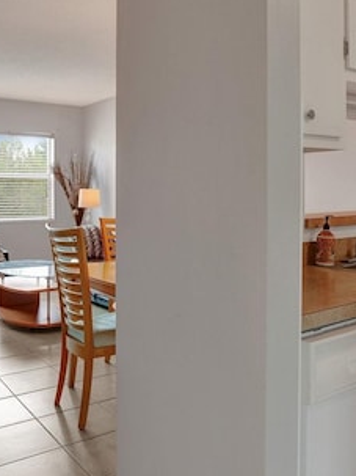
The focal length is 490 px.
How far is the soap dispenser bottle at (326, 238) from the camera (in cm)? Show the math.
Edges: (326, 216), (324, 266)
Actual span ≈ 22.3 cm
Span in the image = √((326 - 324)² + (266 - 216)²) = 50 px
Distance = focal length · actual span / span in the image = 490 · 22.3 / 50 = 218.5 cm
